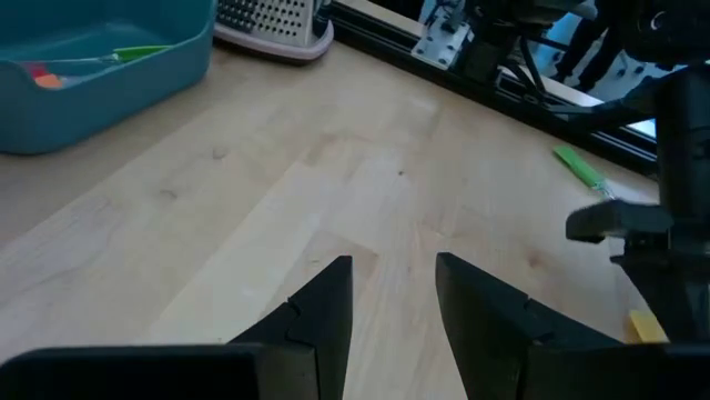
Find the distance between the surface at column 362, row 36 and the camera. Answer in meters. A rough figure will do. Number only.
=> 0.46
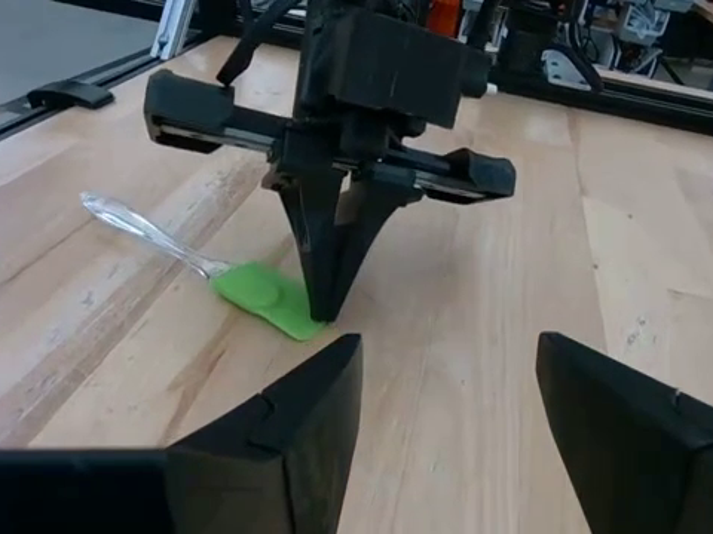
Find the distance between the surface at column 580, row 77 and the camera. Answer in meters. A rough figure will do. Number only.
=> 0.53
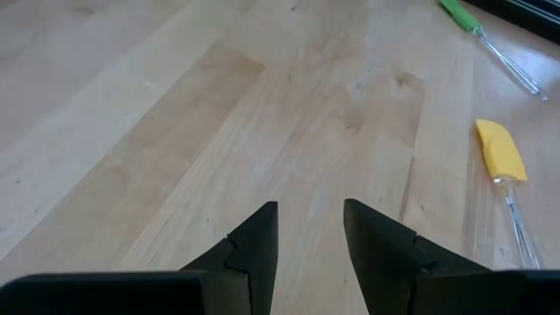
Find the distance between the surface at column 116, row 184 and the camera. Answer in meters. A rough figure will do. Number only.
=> 0.17
